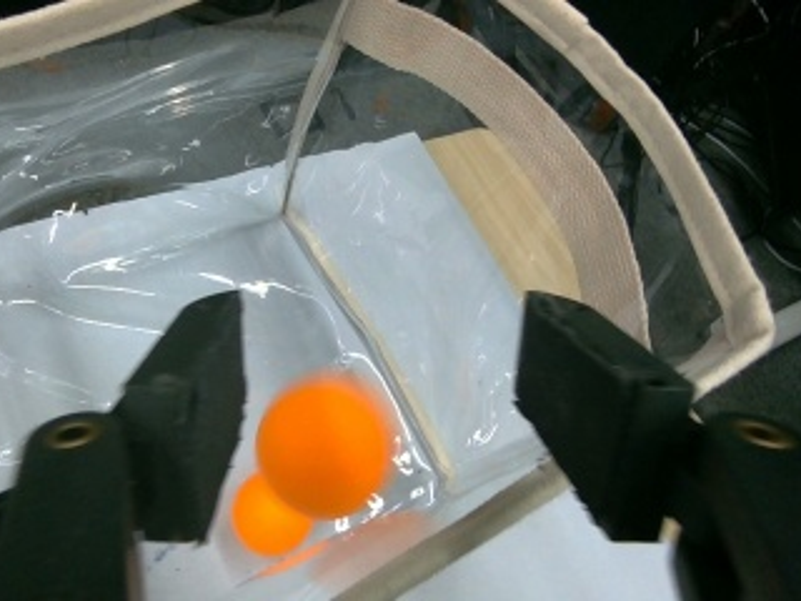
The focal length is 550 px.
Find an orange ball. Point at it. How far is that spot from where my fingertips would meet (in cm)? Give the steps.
Where the fingertips would meet: pixel (380, 331), depth ≈ 11.2 cm
Orange ball: pixel (274, 529), depth ≈ 25.1 cm
Ahead = object depth − fingertip depth = 25.1 − 11.2 = 13.9 cm
Right of the fingertips ≈ -3.8 cm
Down from the fingertips ≈ 10.0 cm
Straight-line distance = √(ahead² + right² + down²) = √(13.9² + (-3.8)² + 10.0²) = 17.5 cm
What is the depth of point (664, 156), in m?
0.164
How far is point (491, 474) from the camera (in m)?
0.318
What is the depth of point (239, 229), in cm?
34.9
